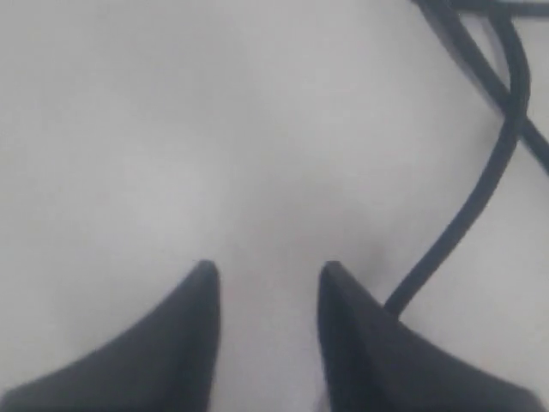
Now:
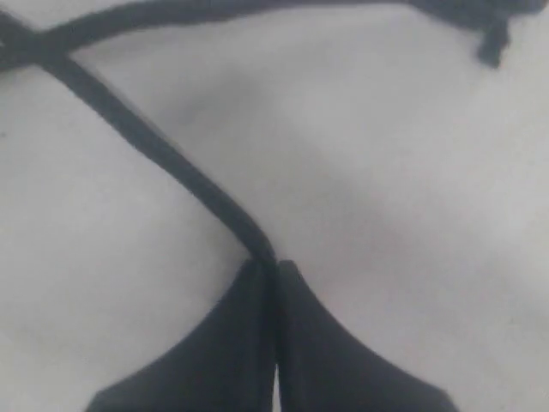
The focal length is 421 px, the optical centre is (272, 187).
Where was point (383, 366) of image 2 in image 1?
on the gripper
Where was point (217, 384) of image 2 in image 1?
on the gripper
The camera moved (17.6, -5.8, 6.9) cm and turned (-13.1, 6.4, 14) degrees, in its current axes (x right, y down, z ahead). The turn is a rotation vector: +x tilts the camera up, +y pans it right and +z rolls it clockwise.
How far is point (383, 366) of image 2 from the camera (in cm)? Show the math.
In image 1: it moves with the camera, so can't triangulate
Depth ≈ 6.5 cm
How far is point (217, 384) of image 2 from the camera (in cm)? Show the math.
In image 1: it moves with the camera, so can't triangulate
Depth ≈ 5.8 cm
